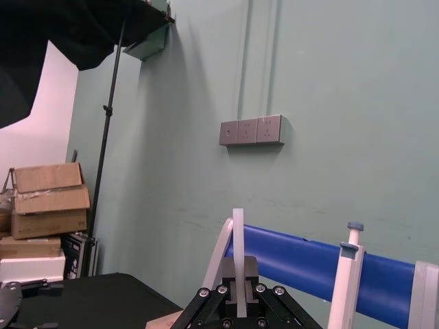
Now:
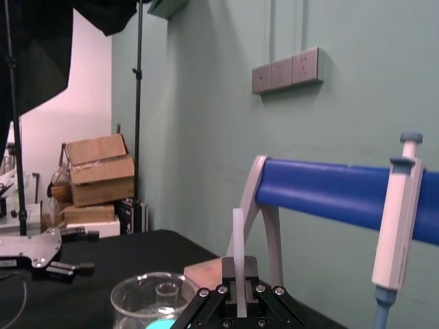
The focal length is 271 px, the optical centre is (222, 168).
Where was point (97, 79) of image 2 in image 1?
[58, 103]
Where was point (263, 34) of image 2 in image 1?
[233, 93]
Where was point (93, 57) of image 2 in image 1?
[57, 81]
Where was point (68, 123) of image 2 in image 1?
[18, 144]
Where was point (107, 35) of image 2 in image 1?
[81, 69]
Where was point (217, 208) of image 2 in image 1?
[175, 250]
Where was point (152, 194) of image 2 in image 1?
[105, 229]
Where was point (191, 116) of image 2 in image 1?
[156, 155]
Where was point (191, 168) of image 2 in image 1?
[151, 206]
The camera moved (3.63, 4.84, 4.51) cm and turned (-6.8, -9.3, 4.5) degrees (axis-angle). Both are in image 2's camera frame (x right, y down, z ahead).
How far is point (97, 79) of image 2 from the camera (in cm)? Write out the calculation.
In image 1: (58, 103)
Lens distortion: small
Without the rotation = (58, 103) rotated by (6.8, 9.3, -4.5) degrees = (104, 86)
Shift in x = 104 - 97 = 7 px, too small to triangulate
Depth by eye ~ 257.0 cm
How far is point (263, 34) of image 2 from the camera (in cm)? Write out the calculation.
In image 1: (233, 93)
Lens distortion: small
Without the rotation = (233, 93) rotated by (6.8, 9.3, -4.5) degrees = (272, 53)
Shift in y = 53 - 34 = 19 px
Pixels from centre = 53 - 168 = -115 px
Depth = (focal length * move down - pixels from centre * move ahead) / shift = (271 * 4.84 - (-115) * 4.51) / 19 = (1311.64 - (-518.65)) / 19 = 1830.29 / 19 = 96.3 cm
